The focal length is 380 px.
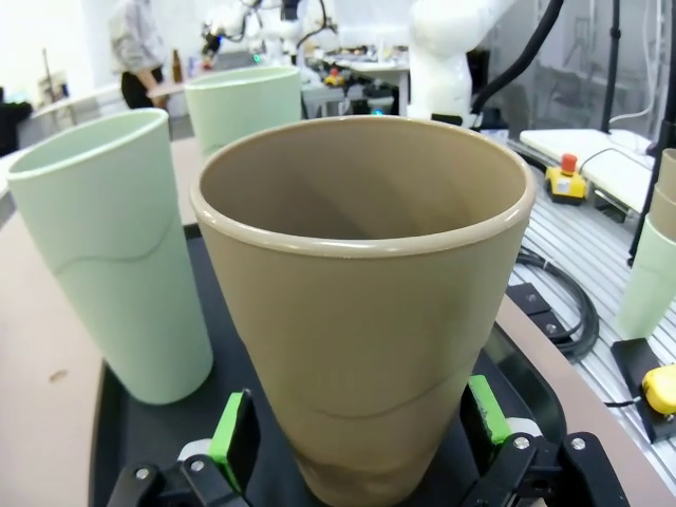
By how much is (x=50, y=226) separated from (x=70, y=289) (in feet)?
0.12

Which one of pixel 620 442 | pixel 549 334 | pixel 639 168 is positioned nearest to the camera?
pixel 620 442

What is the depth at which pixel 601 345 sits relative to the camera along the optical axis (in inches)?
16.07

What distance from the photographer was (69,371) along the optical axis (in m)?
0.23

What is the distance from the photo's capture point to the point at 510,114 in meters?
3.20

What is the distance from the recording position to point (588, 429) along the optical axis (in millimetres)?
178

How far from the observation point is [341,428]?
0.337ft

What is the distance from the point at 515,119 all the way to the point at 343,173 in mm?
3734

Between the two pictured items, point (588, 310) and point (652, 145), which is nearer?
point (588, 310)

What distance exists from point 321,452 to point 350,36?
90.47 inches

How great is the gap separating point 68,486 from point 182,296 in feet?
0.47

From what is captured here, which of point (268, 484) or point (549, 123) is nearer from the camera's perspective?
point (268, 484)

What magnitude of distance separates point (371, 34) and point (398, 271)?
2.27 meters

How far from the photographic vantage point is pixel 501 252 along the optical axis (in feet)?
0.22

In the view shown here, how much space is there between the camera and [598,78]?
238.8cm

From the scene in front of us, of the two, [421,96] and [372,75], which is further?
[372,75]

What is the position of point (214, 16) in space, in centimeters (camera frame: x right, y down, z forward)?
(-64.9, -129.7, 168.7)

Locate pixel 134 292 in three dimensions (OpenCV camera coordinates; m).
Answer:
(-0.094, 0.015, 0.161)

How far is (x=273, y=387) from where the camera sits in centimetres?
10.4

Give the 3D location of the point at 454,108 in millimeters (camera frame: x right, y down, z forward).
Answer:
(202, -261, 606)

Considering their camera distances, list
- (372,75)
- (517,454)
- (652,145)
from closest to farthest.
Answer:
(517,454)
(652,145)
(372,75)

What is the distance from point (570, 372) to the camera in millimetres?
217

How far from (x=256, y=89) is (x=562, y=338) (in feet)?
1.38
